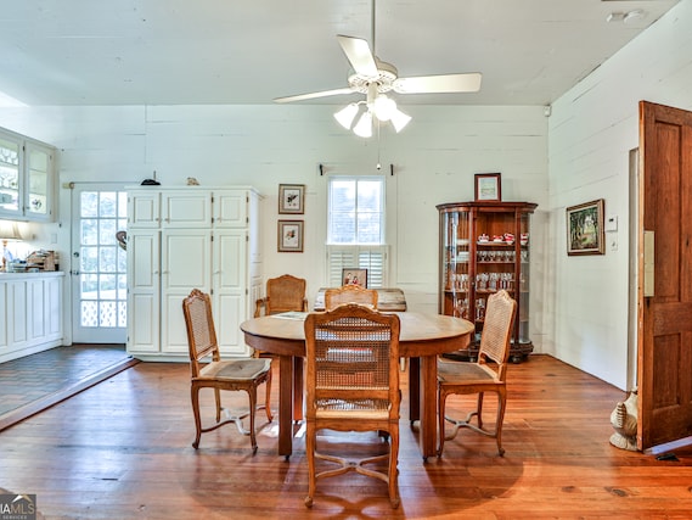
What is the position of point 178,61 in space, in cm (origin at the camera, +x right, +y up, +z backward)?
(-166, 197, -408)

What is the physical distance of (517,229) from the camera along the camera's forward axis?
4780 mm

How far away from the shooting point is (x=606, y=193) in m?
3.98

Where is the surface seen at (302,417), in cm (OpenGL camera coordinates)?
(-32, -114, -298)

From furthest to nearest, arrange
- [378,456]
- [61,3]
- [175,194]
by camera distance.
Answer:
[175,194]
[61,3]
[378,456]

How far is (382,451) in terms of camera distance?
8.34 feet

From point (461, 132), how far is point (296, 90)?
2.10 metres

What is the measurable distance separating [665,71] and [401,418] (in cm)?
339

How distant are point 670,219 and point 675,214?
0.18ft

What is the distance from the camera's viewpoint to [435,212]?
17.0ft

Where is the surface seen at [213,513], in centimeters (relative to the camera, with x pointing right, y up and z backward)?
(-62, -118, -192)

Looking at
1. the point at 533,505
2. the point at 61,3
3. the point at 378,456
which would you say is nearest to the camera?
the point at 533,505

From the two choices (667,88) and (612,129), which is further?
(612,129)

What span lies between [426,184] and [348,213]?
105 centimetres

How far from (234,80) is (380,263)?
8.79 feet

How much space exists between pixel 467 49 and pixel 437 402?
3.12m

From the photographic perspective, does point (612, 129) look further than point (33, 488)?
Yes

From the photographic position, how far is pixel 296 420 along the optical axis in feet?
9.68

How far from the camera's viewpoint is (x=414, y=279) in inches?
204

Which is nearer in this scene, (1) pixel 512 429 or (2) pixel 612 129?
(1) pixel 512 429

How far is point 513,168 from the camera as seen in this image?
16.9 ft

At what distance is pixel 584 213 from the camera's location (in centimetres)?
431

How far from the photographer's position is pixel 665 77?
322cm
